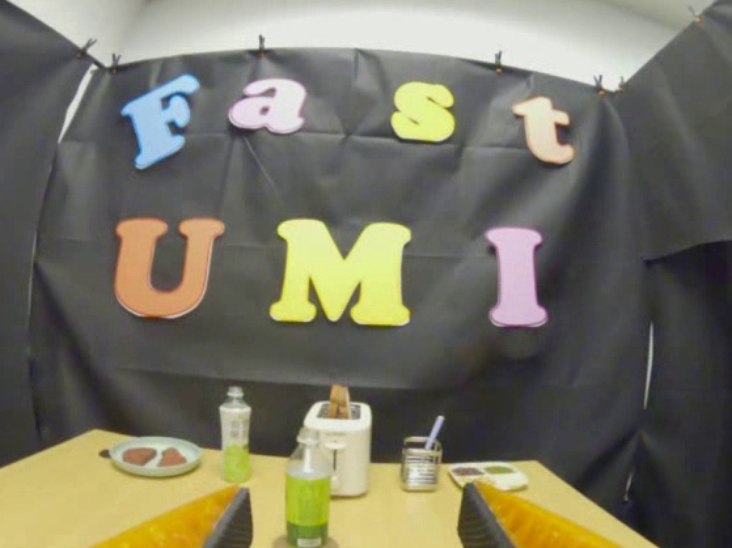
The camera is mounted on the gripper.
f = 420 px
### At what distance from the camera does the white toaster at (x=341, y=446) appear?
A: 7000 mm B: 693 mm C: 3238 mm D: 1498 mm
B

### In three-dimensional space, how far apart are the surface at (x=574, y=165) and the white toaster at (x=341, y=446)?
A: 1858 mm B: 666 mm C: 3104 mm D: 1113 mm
D

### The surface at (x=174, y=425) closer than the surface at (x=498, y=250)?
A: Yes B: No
A

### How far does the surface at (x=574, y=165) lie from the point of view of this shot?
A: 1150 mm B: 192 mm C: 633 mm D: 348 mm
A

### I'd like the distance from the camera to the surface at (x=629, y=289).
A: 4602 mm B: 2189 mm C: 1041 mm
C

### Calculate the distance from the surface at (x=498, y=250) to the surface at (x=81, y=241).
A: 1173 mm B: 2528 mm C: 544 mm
A

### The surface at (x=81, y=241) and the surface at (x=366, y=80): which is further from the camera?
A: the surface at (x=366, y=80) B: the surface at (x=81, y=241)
A

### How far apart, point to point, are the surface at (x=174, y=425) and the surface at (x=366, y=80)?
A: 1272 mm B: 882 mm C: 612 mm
A

